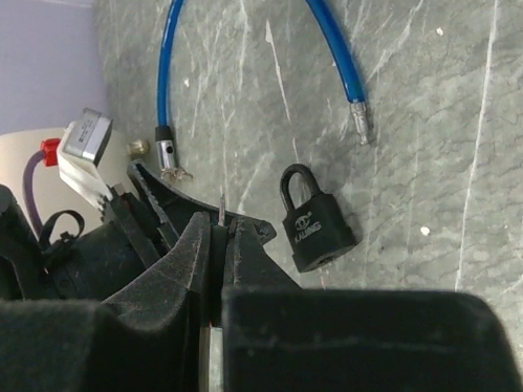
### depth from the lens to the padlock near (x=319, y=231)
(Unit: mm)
363 millimetres

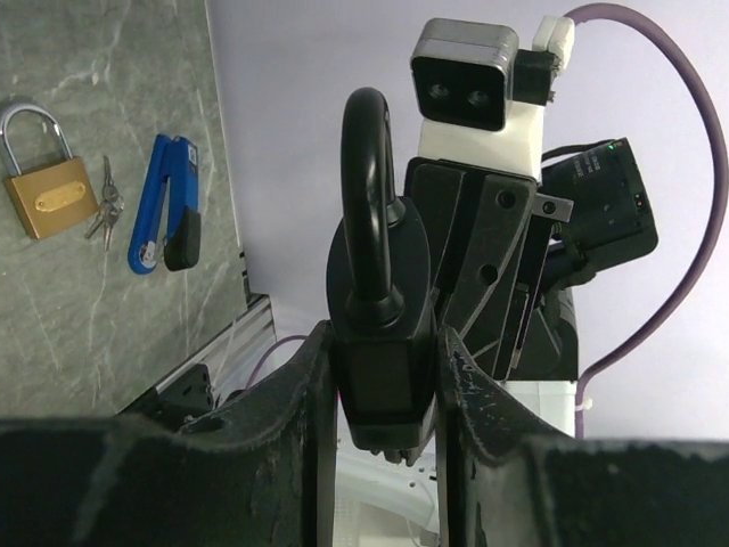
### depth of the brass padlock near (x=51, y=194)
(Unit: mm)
395 millimetres

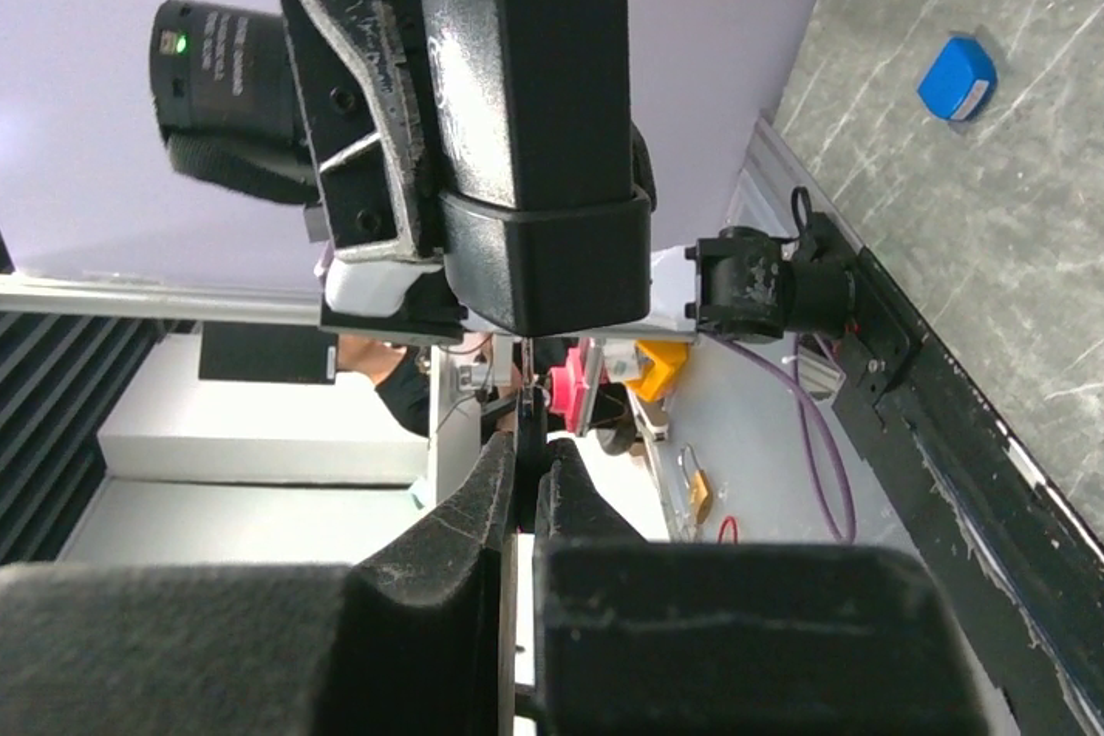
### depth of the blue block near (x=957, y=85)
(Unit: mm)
446 millimetres

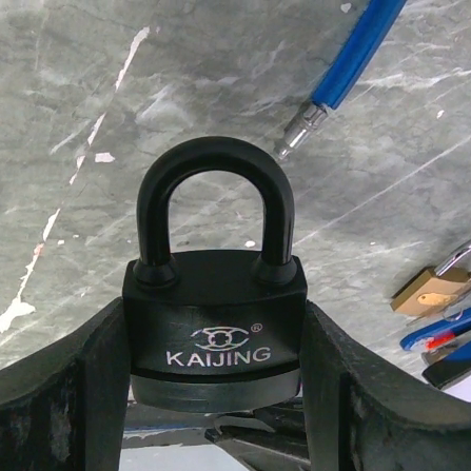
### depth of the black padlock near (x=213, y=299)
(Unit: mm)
127 millimetres

